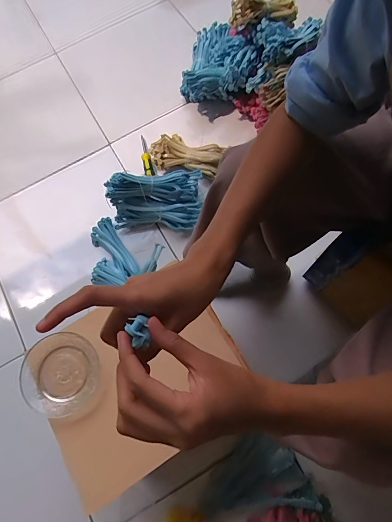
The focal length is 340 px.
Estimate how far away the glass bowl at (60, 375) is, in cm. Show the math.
Edges: (60, 331), (60, 418)
Physical size ≈ 12.7 cm
Size in pixels = 418 - 331 = 87 px
Distance = focal length * physical size / size in pixels = 340 * 12.7 / 87 = 49.6 cm
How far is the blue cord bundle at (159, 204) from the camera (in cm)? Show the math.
Edges: (109, 201), (202, 199)
Physical size ≈ 21.7 cm
Size in pixels = sqrt((202 - 109)^2 + (201 - 199)^2) = 93 px
Distance = focal length * physical size / size in pixels = 340 * 21.7 / 93 = 79.3 cm
